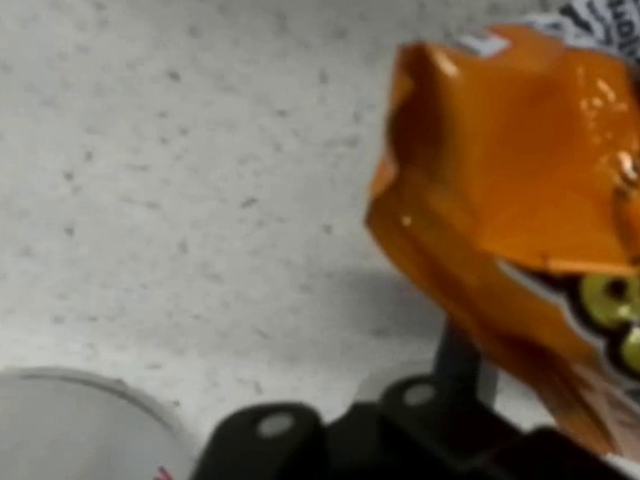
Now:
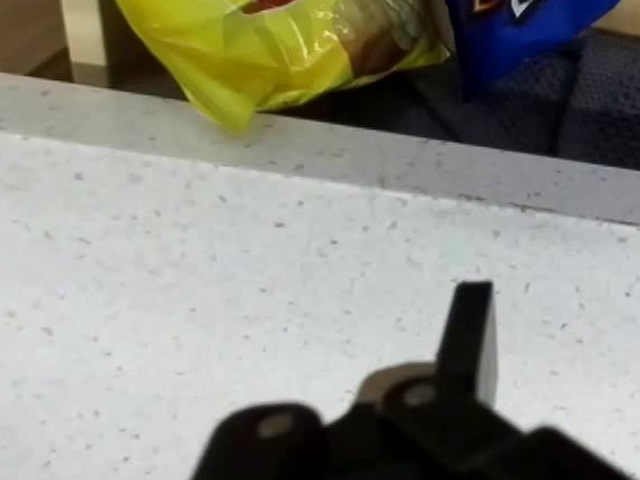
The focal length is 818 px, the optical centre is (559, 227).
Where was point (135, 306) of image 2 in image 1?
out of view
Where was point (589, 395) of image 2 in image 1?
out of view
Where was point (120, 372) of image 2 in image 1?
out of view
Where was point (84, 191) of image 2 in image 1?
out of view
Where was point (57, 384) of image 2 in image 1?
out of view
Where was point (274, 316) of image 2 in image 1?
out of view
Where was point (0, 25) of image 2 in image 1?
out of view
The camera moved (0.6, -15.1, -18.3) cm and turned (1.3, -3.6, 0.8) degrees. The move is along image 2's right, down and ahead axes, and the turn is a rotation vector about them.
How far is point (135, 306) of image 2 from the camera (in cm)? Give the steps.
Same point in image 1: out of view, so can't triangulate
Estimated depth ~ 26.5 cm
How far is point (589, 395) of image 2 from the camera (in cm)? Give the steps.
Same point in image 1: out of view, so can't triangulate
Estimated depth ~ 28.2 cm
